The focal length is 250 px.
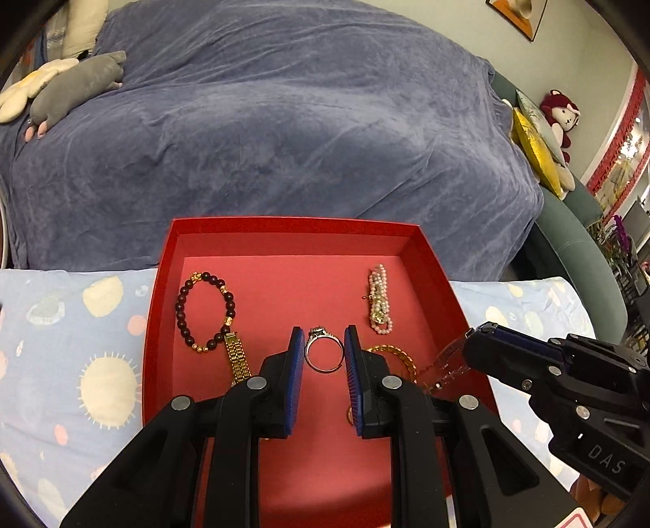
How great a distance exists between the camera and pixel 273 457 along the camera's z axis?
13.9 centimetres

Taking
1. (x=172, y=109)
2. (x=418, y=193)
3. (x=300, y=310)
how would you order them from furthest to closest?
(x=418, y=193)
(x=172, y=109)
(x=300, y=310)

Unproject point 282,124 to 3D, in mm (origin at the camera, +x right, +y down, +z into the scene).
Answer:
(-99, -334, 492)

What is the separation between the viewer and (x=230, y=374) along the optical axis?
16.8cm

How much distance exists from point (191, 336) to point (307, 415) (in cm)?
10.7

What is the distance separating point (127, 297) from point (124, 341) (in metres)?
0.04

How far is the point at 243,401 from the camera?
69 mm

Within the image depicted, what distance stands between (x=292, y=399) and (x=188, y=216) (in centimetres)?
62.1

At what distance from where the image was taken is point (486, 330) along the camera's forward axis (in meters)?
0.11

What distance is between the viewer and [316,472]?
0.14 meters

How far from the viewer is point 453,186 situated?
65.9cm

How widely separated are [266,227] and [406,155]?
1.736 ft

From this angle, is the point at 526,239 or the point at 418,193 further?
the point at 526,239

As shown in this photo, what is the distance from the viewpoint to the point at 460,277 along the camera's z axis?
2.680 ft

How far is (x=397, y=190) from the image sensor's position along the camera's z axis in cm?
63.5

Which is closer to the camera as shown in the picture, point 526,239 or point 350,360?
point 350,360

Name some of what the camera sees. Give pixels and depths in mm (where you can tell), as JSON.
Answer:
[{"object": "gold watch band", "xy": [238, 358]}, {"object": "dark bead bracelet", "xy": [182, 309]}, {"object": "amber bangle", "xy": [401, 356]}, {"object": "silver ring", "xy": [318, 334]}, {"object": "pearl bracelet", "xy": [380, 301]}, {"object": "open red box", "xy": [293, 225], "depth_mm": 217}]

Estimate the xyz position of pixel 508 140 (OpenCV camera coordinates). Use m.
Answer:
(0.893, -0.652, 0.865)
